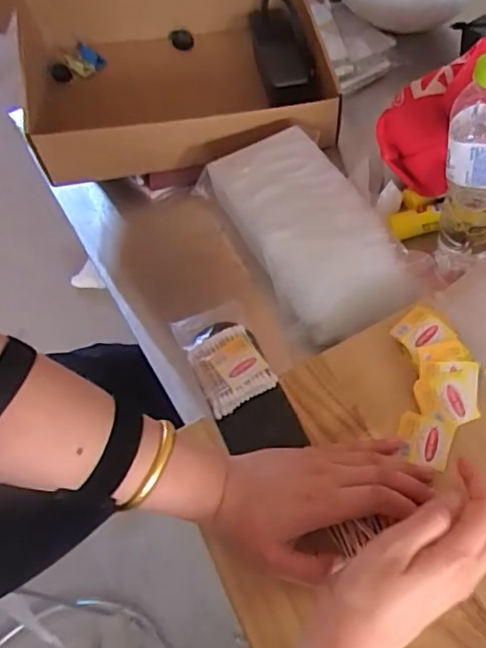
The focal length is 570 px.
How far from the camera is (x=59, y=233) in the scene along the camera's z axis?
4.747 ft

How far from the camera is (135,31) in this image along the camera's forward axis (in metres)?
0.842

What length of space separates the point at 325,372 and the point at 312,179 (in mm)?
238

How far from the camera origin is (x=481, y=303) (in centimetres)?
48.0

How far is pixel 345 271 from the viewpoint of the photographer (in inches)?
22.03

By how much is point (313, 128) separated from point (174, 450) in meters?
0.452

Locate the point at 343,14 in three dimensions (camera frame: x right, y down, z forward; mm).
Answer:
(162, -481, 875)

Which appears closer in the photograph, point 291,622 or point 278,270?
point 291,622

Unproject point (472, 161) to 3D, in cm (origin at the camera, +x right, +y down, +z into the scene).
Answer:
(20.6, -14.7, 48.0)

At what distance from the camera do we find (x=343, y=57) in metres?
0.825

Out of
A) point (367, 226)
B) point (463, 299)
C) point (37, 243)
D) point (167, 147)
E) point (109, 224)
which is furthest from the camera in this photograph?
point (37, 243)

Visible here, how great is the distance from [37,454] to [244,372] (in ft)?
0.643

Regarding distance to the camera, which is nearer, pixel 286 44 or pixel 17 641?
pixel 286 44

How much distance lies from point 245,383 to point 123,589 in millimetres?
607

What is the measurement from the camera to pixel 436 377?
463 mm

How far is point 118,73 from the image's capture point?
86.0cm

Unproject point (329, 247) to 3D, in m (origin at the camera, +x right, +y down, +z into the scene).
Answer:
(0.091, -0.078, 0.573)

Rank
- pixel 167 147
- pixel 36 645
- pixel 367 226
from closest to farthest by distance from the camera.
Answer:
1. pixel 367 226
2. pixel 167 147
3. pixel 36 645

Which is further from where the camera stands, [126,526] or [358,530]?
[126,526]

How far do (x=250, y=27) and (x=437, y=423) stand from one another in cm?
64.6

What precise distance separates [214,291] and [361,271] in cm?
22.9

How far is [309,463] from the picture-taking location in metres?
0.419

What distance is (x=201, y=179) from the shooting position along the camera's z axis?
711mm
